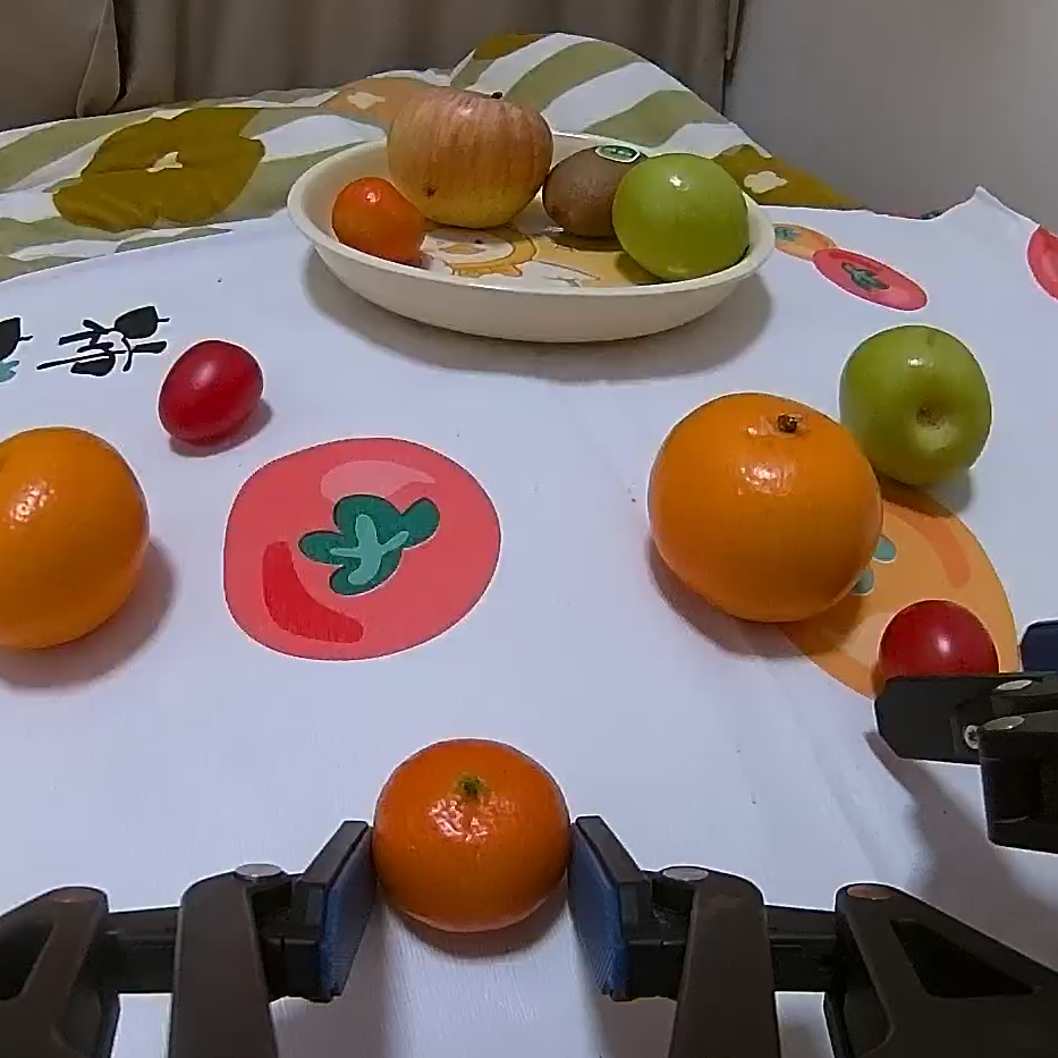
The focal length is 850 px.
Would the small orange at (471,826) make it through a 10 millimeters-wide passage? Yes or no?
no

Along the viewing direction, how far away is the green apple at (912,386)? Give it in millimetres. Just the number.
223

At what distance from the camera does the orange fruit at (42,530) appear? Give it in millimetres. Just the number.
173

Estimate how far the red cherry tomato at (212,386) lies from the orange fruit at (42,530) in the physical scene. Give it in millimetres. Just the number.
86

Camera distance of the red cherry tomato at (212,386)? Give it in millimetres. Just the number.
239

